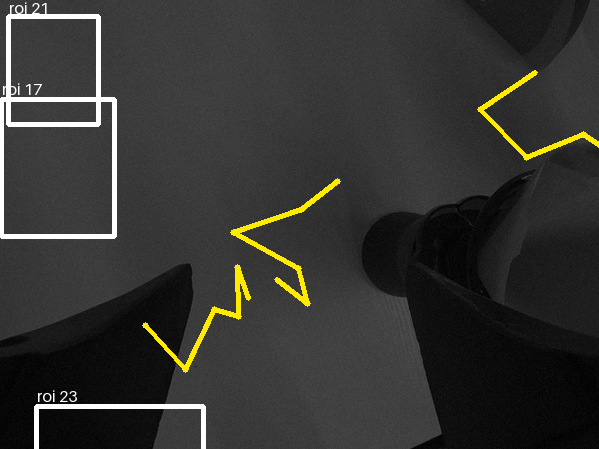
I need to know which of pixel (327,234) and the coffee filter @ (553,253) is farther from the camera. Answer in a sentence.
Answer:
Of the two, pixel (327,234) and the coffee filter @ (553,253), the farther is pixel (327,234).
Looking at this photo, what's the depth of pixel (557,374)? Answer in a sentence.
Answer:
The depth at pixel (557,374) is 6.1cm.
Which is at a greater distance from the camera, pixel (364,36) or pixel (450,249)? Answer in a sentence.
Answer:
When pixel (364,36) and pixel (450,249) are compared by camera distance, the farther is pixel (364,36).
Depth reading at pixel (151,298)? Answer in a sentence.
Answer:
From the viewpoint of this photo, pixel (151,298) is 10.8cm away.
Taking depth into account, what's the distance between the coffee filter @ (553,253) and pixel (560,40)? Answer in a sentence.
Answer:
The distance separating the coffee filter @ (553,253) and pixel (560,40) is roughly 31.4cm.
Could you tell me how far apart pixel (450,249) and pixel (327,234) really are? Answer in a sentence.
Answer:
The 3D distance between pixel (450,249) and pixel (327,234) comes to 16.1cm.
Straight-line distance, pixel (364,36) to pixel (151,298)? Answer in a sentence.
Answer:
The straight-line distance between pixel (364,36) and pixel (151,298) is 39.2cm.
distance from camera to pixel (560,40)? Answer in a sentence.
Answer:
The depth of pixel (560,40) is 39.2cm.
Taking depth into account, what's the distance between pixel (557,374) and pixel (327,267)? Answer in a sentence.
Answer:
The direct distance between pixel (557,374) and pixel (327,267) works out to 32.1cm.
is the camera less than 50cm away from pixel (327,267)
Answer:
yes
